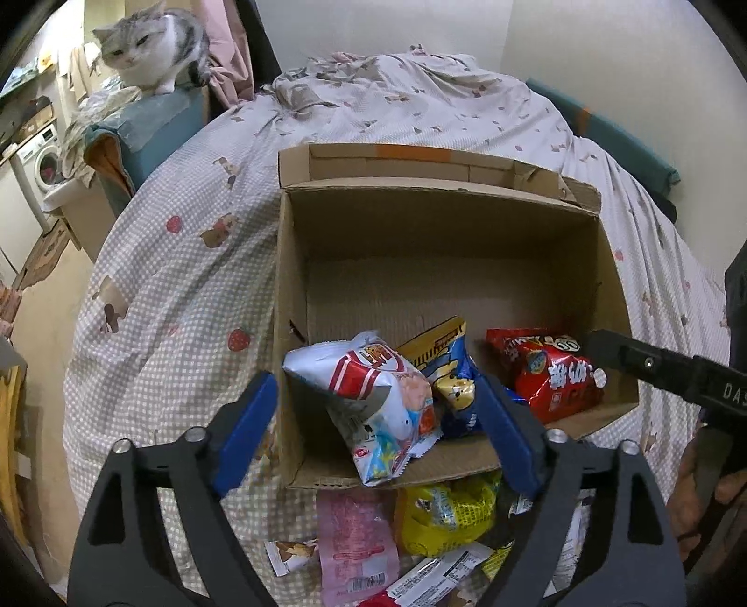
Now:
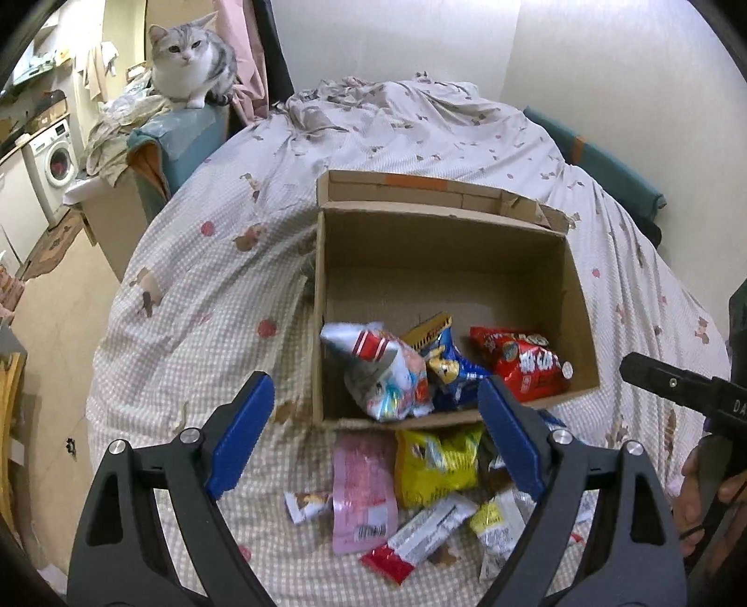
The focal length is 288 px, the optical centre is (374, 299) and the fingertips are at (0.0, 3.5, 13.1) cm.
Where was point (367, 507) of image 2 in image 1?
[361, 560]
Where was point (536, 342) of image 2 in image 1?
[566, 347]
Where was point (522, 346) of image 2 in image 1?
[550, 355]
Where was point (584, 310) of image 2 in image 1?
[623, 305]
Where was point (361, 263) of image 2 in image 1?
[349, 253]
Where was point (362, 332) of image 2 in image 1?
[341, 359]
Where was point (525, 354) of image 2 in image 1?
[556, 365]
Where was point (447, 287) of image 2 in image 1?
[456, 280]
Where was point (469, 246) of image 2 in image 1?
[483, 227]
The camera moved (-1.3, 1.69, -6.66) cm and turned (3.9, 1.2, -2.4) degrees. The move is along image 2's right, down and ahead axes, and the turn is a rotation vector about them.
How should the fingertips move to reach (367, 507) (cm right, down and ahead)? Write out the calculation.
In image 1: (361, 560)
Lens distortion: too large to triangulate
Depth ≈ 18.9 cm
Right of the camera ≈ -0.5 cm
Down from the camera ≈ 16.8 cm
Offset = (right, down, depth) - fingertips = (-0.5, 16.8, 18.9) - (0.0, 3.5, 13.1) = (-0.5, 13.3, 5.8) cm
Between the fingers? no
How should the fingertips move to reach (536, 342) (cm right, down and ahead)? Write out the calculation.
In image 1: (566, 347)
Lens distortion: too large to triangulate
Depth ≈ 27.8 cm
Right of the camera ≈ 17.7 cm
Down from the camera ≈ 4.6 cm
Offset = (right, down, depth) - fingertips = (17.7, 4.6, 27.8) - (0.0, 3.5, 13.1) = (17.7, 1.1, 14.7) cm
Between the fingers? no
